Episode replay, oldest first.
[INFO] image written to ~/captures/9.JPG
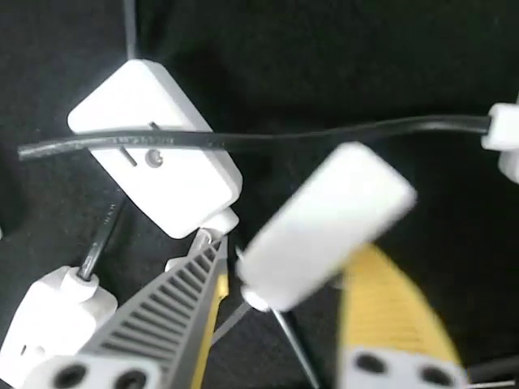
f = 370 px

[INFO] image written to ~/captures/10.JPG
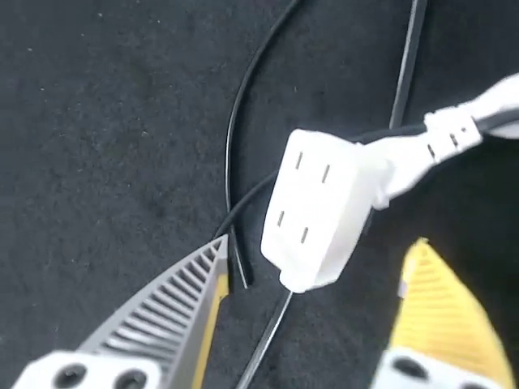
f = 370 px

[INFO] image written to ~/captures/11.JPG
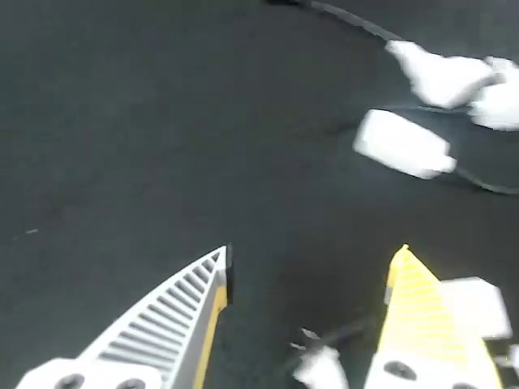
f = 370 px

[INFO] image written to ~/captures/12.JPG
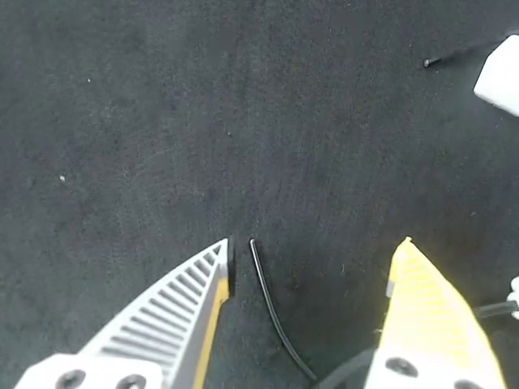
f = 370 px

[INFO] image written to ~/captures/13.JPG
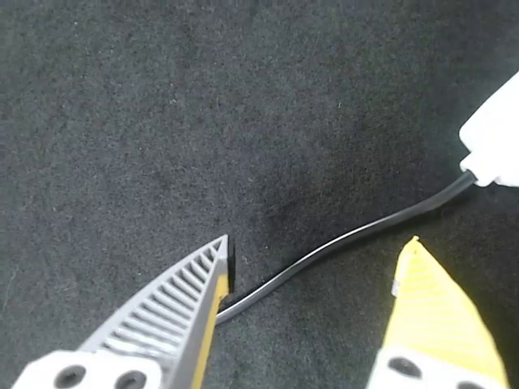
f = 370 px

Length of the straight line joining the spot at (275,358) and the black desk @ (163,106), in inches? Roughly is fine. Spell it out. four inches
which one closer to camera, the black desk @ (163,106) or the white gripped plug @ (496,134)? the white gripped plug
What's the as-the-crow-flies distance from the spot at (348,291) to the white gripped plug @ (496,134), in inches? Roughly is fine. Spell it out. three inches
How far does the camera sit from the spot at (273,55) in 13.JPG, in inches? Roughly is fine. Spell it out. six inches
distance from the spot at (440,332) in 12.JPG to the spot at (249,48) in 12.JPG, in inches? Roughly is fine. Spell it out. six inches
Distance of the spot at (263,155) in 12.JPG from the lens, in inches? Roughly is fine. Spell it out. seven inches
